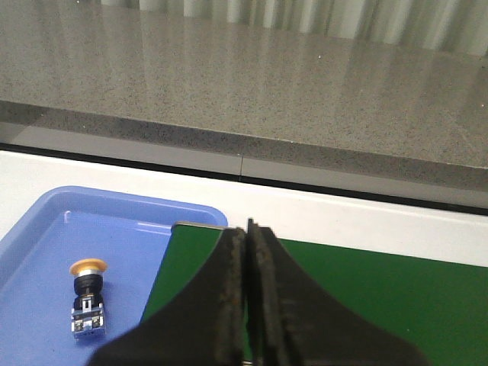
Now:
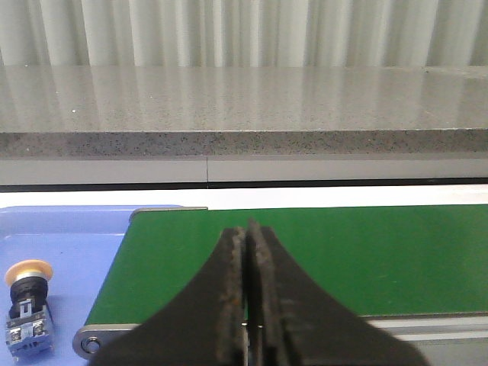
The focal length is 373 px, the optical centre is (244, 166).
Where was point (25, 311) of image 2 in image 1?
[86, 306]
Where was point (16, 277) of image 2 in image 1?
[79, 273]
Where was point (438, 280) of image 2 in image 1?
[420, 348]
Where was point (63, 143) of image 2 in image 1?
[116, 126]
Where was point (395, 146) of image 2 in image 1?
[423, 173]
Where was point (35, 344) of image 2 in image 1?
[92, 332]
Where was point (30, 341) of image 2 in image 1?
[89, 331]
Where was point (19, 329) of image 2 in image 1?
[81, 322]
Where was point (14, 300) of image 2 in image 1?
[77, 293]
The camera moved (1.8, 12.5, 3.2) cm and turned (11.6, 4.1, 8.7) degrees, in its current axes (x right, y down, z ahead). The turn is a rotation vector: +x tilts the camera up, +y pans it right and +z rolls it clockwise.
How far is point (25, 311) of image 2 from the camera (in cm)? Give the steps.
Same point in image 1: (86, 306)
Lens distortion: small
With the camera's turn undone = (86, 306) rotated by (-11.6, -4.1, -8.7) degrees = (66, 437)
Disparity in y = 437 − 311 = 126 px
Pixels from centre = 437 − 166 = 271 px
Depth = (focal length × move down − pixels from centre × move ahead) ÷ disparity = (373 × 12.5 − 271 × 3.2) ÷ 126 = (4662.5 − 867.2) ÷ 126 = 3795.3 ÷ 126 = 30.1 cm
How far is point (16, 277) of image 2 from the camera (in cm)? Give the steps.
Same point in image 1: (79, 273)
Lens distortion: small
With the camera's turn undone = (79, 273) rotated by (-11.6, -4.1, -8.7) degrees = (55, 397)
Disparity in y = 397 − 277 = 120 px
Pixels from centre = 397 − 166 = 231 px
Depth = (focal length × move down − pixels from centre × move ahead) ÷ disparity = (373 × 12.5 − 231 × 3.2) ÷ 120 = (4662.5 − 739.2) ÷ 120 = 3923.3 ÷ 120 = 32.7 cm
